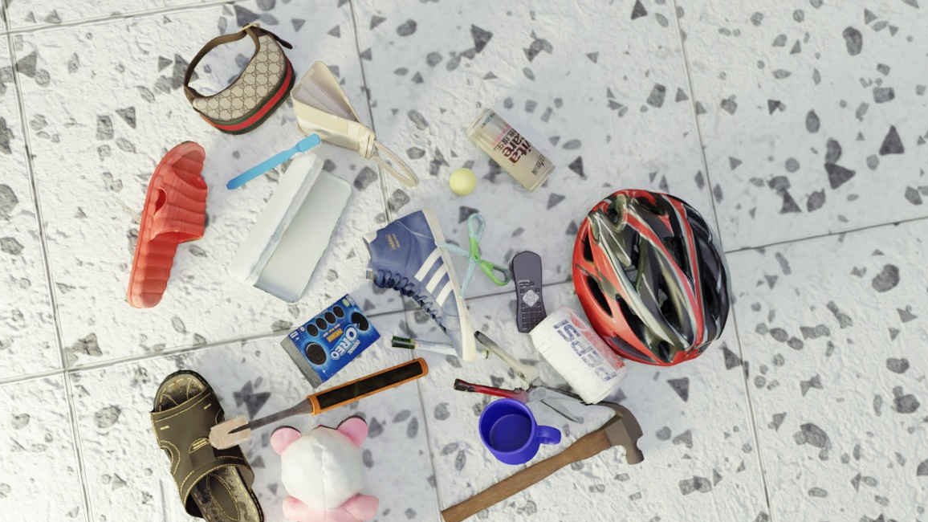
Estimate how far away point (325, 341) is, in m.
1.016
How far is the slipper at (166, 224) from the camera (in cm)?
103.3
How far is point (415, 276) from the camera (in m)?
1.007
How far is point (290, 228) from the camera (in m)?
1.015
